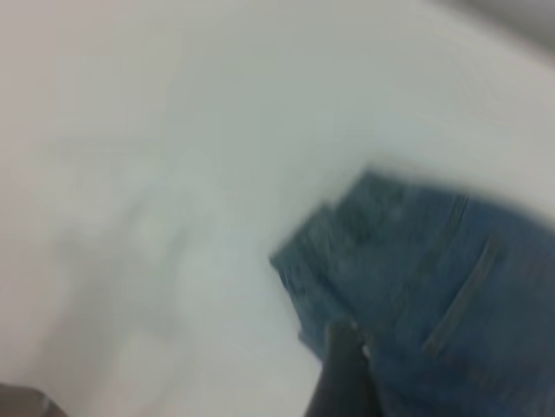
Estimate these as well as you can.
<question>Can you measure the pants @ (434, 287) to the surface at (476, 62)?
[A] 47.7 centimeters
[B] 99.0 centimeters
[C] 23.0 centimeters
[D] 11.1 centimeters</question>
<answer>[C] 23.0 centimeters</answer>
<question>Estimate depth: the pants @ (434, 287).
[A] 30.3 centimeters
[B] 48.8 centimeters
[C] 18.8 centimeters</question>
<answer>[B] 48.8 centimeters</answer>
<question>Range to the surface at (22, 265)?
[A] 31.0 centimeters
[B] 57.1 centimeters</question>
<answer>[B] 57.1 centimeters</answer>
